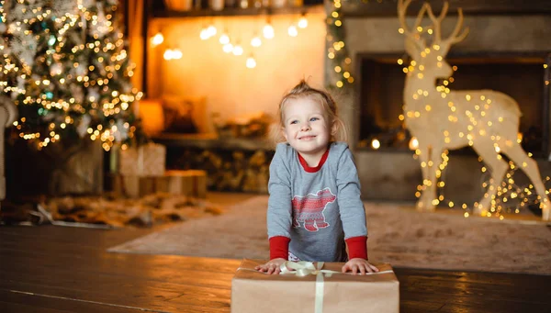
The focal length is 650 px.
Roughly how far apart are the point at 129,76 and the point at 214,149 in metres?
1.55

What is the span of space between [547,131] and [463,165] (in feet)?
2.10

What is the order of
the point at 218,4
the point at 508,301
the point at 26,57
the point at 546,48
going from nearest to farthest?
the point at 508,301 < the point at 26,57 < the point at 546,48 < the point at 218,4

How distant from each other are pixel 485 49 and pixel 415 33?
62 centimetres

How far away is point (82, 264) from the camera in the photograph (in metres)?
2.64

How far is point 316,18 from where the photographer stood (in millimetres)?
6086

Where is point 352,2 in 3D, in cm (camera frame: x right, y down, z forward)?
(59, -119, 501)

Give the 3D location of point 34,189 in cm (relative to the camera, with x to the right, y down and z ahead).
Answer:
(-181, 25, 487)

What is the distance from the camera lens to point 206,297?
2115 millimetres

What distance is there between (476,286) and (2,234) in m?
2.34

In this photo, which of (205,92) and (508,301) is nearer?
(508,301)

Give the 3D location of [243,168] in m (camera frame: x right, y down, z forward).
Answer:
(-0.29, 0.11, 6.03)

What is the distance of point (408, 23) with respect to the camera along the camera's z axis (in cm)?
492

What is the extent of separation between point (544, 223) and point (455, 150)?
1067 mm

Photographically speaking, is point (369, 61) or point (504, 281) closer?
point (504, 281)

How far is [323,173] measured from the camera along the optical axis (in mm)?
1843

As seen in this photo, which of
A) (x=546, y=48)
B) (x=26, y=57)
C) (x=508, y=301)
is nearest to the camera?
(x=508, y=301)

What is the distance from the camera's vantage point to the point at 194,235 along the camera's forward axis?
132 inches

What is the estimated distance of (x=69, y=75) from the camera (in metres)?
4.25

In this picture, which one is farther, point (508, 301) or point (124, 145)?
point (124, 145)

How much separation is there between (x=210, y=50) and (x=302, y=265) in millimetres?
5229

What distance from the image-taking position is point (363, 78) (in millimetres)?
5133

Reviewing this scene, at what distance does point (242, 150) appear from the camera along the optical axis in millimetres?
5961
